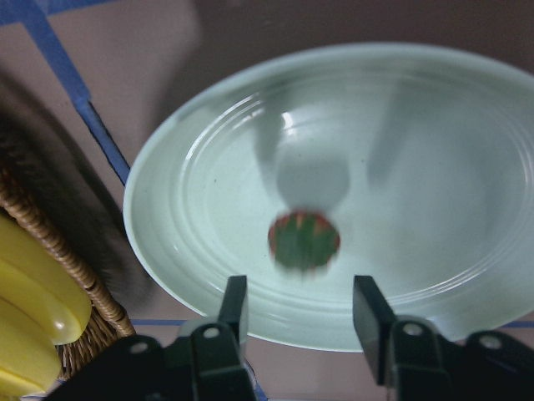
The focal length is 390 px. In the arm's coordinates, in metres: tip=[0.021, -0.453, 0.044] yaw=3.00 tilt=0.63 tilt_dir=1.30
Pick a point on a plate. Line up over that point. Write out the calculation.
Plate: pixel (401, 139)
Where the gripper would land: (305, 224)
Gap right in the image ≈ 0.034 m
Gap up in the image ≈ 0.051 m
Image right, in the arm's axes = (cos(yaw), sin(yaw)) = (cos(3.00), sin(3.00)) = (-0.990, 0.141)
Image up, in the arm's axes = (-sin(yaw), cos(yaw)) = (-0.141, -0.990)
Move = gap right × image right + gap up × image up = 0.034 × (-0.990, 0.141) + 0.051 × (-0.141, -0.990) = (-0.041, -0.046) m
New position = tip + move = (0.021, -0.453) + (-0.041, -0.046) = (-0.020, -0.499) m
Distance to move = √((-0.041)² + (-0.046)²) = 0.062 m
Lined up to begin with (within 0.02 m)? 0.062 ≥ 0.02, so no
